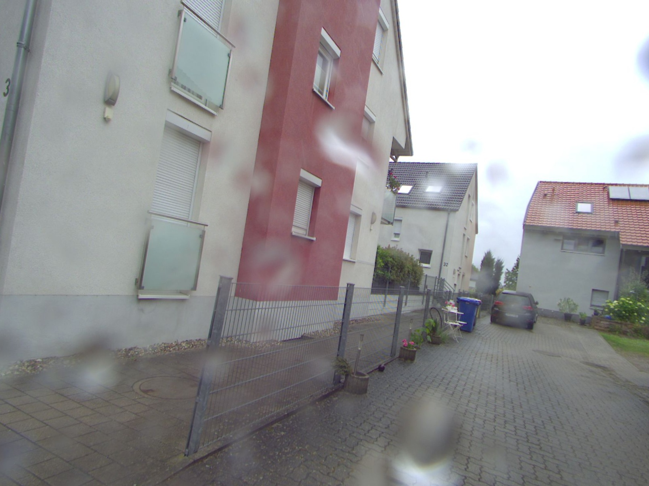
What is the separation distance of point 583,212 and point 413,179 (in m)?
14.0

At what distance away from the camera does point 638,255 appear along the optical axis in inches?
912

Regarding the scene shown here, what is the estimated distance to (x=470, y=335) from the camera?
1255 centimetres

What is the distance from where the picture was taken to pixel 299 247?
810 centimetres

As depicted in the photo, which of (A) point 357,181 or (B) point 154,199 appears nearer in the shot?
(B) point 154,199

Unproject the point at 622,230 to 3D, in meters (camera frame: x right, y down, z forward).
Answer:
(18.25, -0.74, 24.15)

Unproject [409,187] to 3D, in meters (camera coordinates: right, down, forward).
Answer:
(6.03, -3.78, 28.41)

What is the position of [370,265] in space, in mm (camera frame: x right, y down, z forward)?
(1526, 695, 13103)

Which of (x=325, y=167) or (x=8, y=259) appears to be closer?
(x=8, y=259)

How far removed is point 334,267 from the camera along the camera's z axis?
9.63 m

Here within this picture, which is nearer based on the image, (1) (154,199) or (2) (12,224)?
(2) (12,224)

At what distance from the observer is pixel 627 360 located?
40.6 ft

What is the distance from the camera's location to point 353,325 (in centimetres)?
1134

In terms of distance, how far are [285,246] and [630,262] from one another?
963 inches

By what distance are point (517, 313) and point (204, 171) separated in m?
14.8

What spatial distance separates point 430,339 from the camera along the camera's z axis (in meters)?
8.34

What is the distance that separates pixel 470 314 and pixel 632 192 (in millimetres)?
22675

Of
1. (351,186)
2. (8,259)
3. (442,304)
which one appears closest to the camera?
(8,259)

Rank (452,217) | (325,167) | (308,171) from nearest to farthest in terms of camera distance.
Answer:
(308,171) < (325,167) < (452,217)

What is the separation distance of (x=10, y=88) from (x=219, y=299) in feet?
12.9

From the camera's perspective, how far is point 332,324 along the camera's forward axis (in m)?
9.82

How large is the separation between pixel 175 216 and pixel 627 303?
901 inches

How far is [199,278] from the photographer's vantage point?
6463 millimetres
